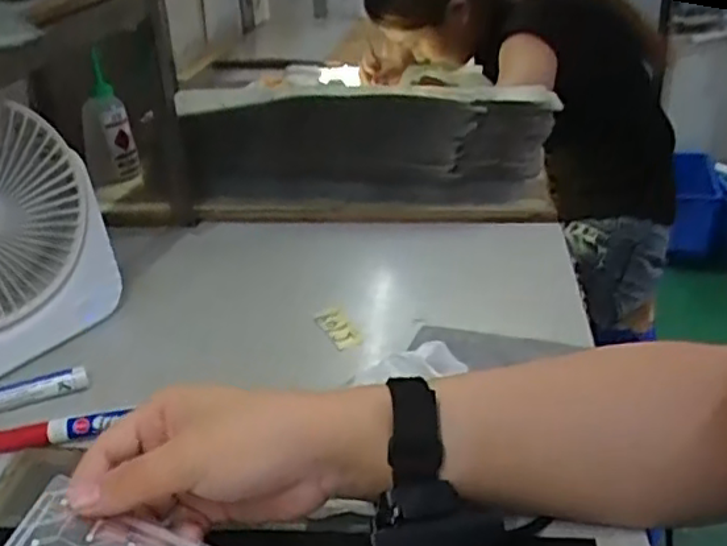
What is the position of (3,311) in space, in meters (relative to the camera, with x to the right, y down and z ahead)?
(-0.263, 0.028, 0.538)

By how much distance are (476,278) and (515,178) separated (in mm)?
138

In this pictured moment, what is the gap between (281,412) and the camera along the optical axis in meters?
0.37

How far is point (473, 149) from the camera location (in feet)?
2.55

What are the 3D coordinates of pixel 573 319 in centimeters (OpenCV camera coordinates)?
(21.2, 4.7, 74.2)

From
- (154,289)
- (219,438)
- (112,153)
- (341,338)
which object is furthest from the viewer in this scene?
(112,153)

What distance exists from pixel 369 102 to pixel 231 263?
238mm

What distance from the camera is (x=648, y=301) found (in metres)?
1.35

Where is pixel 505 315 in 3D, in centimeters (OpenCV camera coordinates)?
(14.6, 4.4, 75.8)

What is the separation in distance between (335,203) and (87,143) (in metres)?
0.33

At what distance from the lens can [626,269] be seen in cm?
125.7

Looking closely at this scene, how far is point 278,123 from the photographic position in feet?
2.79

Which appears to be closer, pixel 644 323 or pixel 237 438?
pixel 237 438

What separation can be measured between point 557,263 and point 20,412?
19.44 inches

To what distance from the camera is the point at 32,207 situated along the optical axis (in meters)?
0.55

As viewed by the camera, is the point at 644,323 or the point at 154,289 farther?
the point at 644,323

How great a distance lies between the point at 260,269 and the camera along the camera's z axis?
75.9cm

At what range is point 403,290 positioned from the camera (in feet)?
2.50

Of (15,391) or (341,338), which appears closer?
(15,391)

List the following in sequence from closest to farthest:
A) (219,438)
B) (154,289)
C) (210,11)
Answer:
(219,438) → (154,289) → (210,11)

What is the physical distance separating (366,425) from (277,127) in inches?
21.73

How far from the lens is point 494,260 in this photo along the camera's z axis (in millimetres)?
751

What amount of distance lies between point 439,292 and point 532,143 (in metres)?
0.21
